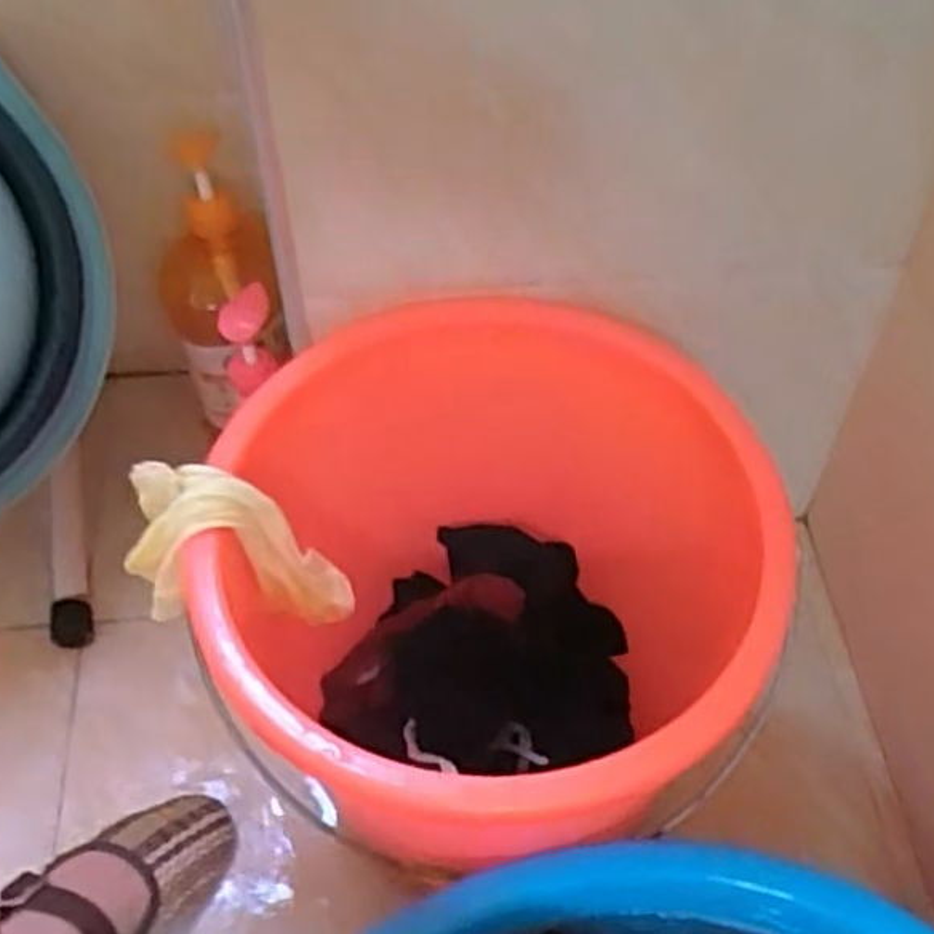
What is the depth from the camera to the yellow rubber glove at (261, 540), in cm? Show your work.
Edge pixels: (124, 569), (340, 569)
Actual size across the view: about 11.9 cm
Apparent size = 340 - 124 = 216 px
Focal length: about 1060 px
Depth = focal length * actual size / apparent size = 1060 * 11.9 / 216 = 58.4 cm
